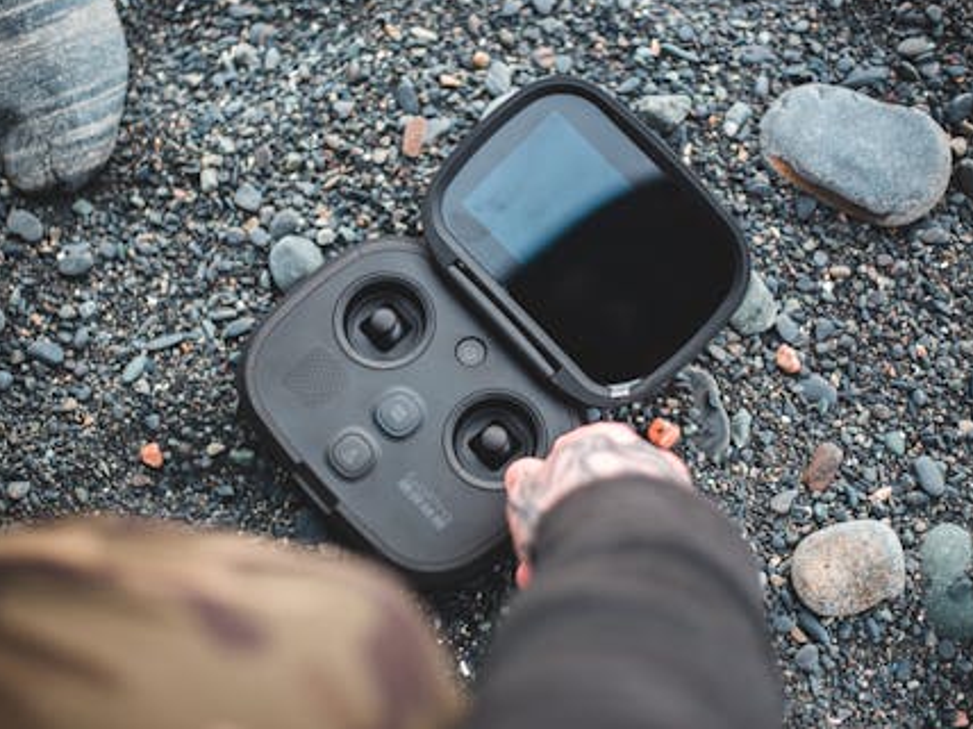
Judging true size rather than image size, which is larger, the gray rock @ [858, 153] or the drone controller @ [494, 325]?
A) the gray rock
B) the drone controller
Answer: B
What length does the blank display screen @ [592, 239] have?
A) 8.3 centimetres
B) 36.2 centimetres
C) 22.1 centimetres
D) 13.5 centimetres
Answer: D
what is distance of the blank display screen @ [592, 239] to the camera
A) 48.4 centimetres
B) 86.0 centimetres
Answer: B
